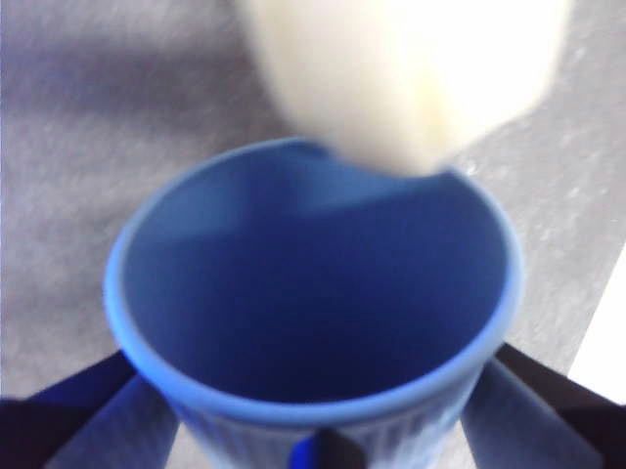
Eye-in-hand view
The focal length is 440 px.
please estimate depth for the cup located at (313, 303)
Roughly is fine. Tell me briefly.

5 inches, roughly.

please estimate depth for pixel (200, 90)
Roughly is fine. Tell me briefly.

6 inches, roughly.

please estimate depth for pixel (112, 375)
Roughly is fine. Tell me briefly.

3 inches, roughly.

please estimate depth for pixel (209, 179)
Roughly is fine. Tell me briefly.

4 inches, roughly.

